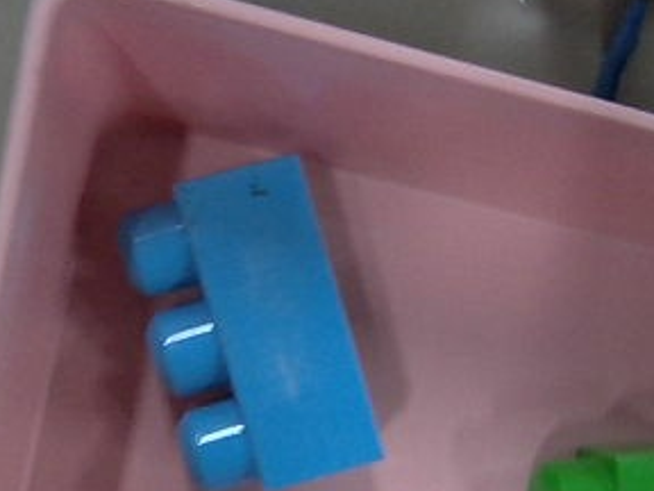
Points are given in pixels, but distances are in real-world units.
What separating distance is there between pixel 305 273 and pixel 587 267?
11.5 centimetres

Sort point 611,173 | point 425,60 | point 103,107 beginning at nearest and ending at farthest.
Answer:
point 425,60 < point 611,173 < point 103,107

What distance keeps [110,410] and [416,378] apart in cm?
10.6

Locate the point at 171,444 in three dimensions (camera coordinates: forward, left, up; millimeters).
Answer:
(349, 53, -67)

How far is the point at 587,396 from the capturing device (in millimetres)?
374

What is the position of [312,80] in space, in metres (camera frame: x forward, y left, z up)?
(0.274, 0.004, 0.042)

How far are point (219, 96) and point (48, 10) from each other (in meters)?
0.082

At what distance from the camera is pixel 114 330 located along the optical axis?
0.346 meters

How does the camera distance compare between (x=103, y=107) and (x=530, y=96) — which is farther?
(x=103, y=107)

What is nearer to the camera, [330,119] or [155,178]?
[330,119]

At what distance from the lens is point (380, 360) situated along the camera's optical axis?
363 millimetres

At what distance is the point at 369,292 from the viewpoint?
0.363m

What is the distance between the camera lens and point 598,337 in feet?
1.233

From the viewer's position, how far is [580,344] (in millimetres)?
375

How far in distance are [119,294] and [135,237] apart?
1.20 inches

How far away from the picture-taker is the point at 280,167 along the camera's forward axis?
1.050 feet

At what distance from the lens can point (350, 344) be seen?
0.318 metres

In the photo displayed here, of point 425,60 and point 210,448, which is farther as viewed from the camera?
point 210,448

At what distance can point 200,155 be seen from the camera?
35.5 cm

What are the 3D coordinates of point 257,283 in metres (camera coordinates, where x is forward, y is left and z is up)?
(0.315, 0.021, -0.011)

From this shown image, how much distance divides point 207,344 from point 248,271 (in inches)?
1.00

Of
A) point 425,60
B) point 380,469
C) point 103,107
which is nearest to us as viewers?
point 425,60

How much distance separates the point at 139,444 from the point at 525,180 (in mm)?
152
